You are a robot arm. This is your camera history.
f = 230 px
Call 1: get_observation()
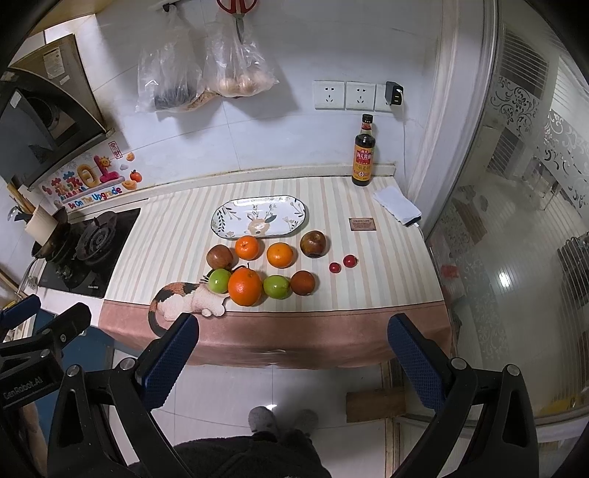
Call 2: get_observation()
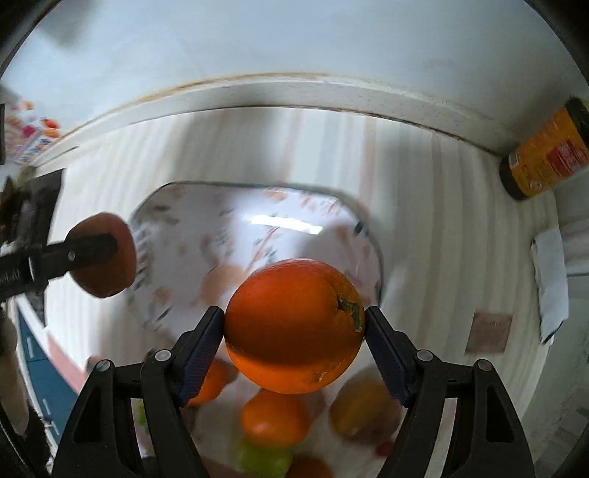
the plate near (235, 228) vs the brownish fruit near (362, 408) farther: the plate
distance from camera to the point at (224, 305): 201 millimeters
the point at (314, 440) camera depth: 182 millimeters
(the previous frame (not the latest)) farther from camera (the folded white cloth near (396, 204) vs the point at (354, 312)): the folded white cloth near (396, 204)
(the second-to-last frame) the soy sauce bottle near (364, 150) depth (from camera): 606 millimeters
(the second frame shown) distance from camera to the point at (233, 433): 197 millimeters
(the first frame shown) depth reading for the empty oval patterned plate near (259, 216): 657 millimeters
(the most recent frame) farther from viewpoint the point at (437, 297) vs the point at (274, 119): the point at (274, 119)
